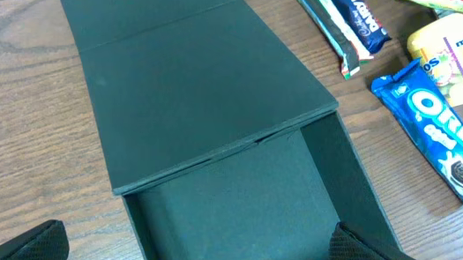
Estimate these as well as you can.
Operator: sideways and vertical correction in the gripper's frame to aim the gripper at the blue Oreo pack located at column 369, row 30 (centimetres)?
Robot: 19.9 cm right; 3.7 cm up
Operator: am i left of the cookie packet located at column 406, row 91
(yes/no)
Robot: yes
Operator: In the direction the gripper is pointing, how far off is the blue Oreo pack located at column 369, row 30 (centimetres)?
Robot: 27.5 cm
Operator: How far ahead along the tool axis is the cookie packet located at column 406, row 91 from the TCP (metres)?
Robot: 0.223 m
